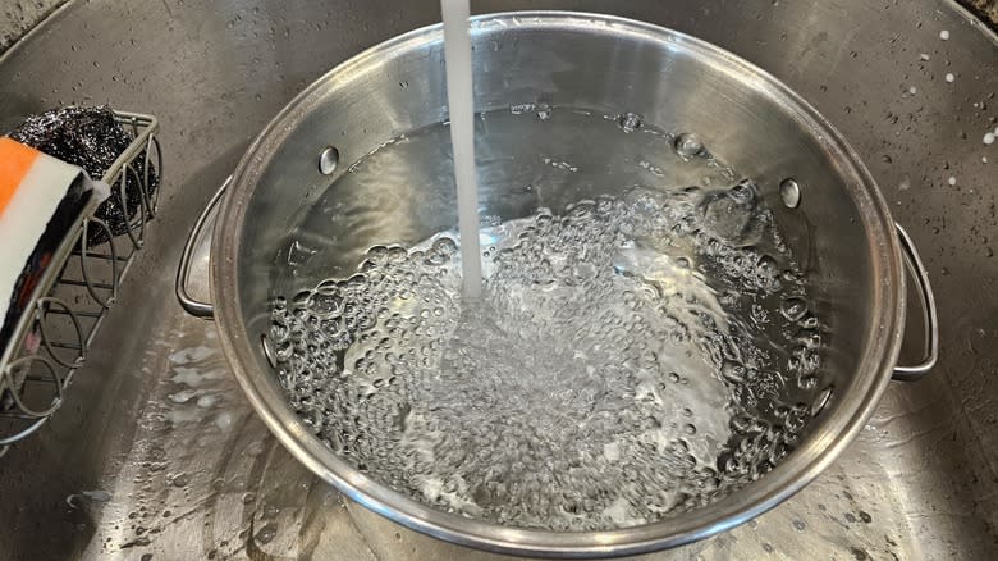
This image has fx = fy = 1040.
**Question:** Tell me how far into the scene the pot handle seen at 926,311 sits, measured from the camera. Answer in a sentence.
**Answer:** It's 40 centimetres away.

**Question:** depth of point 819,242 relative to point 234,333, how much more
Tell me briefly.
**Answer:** Estimated 6 centimetres.

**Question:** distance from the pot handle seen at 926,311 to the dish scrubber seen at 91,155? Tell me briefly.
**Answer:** approx 32 centimetres

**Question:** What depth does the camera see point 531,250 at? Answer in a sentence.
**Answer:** It's roughly 49 centimetres from the lens.

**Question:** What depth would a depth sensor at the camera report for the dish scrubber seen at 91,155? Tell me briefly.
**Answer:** Roughly 39 centimetres from the viewpoint.

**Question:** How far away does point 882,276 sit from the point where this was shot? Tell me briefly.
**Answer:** Roughly 38 centimetres.

